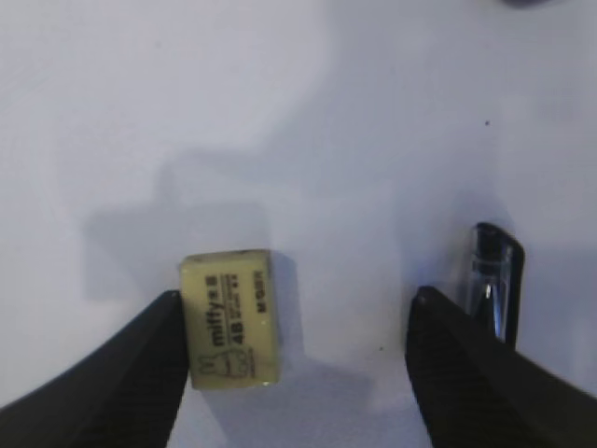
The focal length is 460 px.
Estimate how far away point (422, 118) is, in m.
0.113
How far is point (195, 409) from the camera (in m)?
0.127
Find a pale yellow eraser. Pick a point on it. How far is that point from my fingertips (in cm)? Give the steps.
Where the fingertips would meet: pixel (296, 302), depth ≈ 12.1 cm
Pale yellow eraser: pixel (227, 288), depth ≈ 10.8 cm
Forward = object depth - fingertip depth = 10.8 - 12.1 = -1.3 cm
Right of the fingertips ≈ -1.6 cm
Down from the fingertips ≈ -0.6 cm
Distance = √(forward² + right² + down²) = √((-1.3)² + (-1.6)² + (-0.6)²) = 2.1 cm
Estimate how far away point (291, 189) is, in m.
0.116
